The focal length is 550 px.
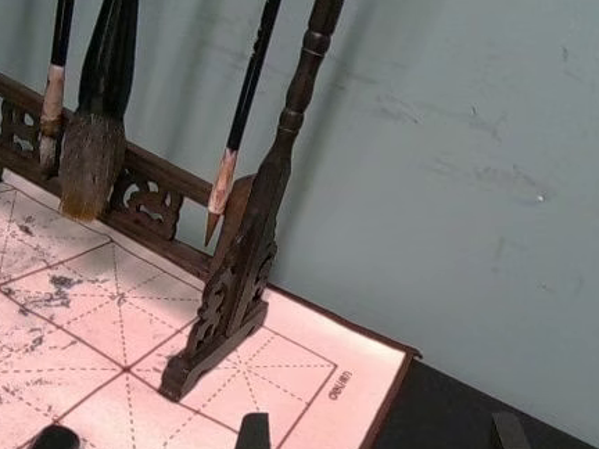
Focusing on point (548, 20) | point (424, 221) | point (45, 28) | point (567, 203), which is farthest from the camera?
point (45, 28)

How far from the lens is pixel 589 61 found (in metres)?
0.33

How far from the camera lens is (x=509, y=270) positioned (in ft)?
1.25

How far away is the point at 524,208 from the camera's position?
1.207 ft

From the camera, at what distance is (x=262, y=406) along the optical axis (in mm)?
326

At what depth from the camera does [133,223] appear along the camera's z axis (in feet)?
1.16

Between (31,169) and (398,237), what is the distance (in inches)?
10.04

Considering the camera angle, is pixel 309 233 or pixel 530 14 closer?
pixel 530 14

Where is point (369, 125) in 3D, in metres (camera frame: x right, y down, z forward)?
(0.051, -0.071, 0.395)

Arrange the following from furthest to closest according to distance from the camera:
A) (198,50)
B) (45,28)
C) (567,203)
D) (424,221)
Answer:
(45,28), (198,50), (424,221), (567,203)

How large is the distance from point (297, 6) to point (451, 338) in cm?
27.0

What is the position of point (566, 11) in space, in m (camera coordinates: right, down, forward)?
(0.165, -0.132, 0.330)

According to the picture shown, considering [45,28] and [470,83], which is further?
[45,28]

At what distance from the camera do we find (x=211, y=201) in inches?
12.12

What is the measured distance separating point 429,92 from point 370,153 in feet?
0.20

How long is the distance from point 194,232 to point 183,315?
0.288ft

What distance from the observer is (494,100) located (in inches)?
14.11

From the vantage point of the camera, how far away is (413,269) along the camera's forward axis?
409mm

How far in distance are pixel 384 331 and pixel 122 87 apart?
0.26 m

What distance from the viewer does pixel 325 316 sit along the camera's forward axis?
429mm

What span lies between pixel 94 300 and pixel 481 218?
27.0 centimetres

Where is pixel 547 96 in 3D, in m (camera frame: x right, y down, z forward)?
(0.161, -0.084, 0.345)

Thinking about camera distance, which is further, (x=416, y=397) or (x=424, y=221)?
(x=424, y=221)
